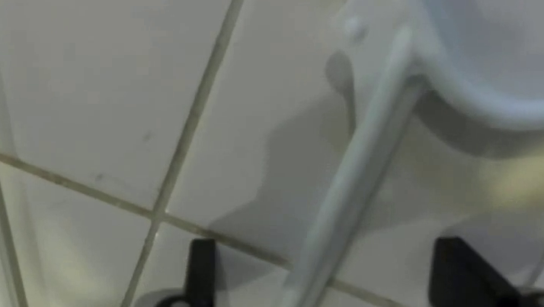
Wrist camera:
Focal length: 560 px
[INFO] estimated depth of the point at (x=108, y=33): 15.1 cm
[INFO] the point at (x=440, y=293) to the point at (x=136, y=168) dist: 9.5 cm
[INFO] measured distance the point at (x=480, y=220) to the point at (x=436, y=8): 6.2 cm
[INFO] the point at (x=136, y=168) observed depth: 16.1 cm
